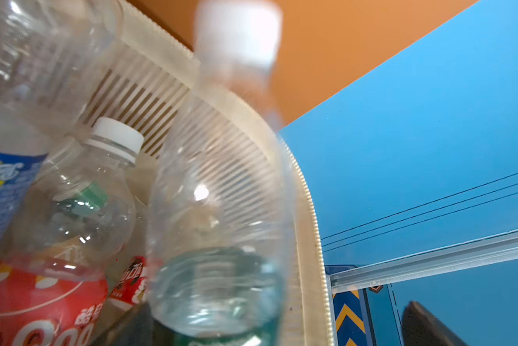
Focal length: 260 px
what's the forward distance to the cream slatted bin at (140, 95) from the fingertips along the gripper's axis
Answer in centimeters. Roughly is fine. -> Approx. 13 centimeters
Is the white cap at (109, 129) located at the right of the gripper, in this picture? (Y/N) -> N
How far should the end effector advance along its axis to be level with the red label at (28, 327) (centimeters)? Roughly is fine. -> Approx. 2 centimeters
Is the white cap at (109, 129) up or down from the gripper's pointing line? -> Up
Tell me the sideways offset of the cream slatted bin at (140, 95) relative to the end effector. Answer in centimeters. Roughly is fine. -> Left: 9 centimeters
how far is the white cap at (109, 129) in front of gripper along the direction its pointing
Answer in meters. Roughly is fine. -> Approx. 0.10 meters
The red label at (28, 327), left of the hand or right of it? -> Left
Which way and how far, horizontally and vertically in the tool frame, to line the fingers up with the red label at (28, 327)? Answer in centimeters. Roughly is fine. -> Left: 12 centimeters, then down: 3 centimeters
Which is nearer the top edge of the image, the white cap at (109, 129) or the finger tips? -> The white cap at (109, 129)
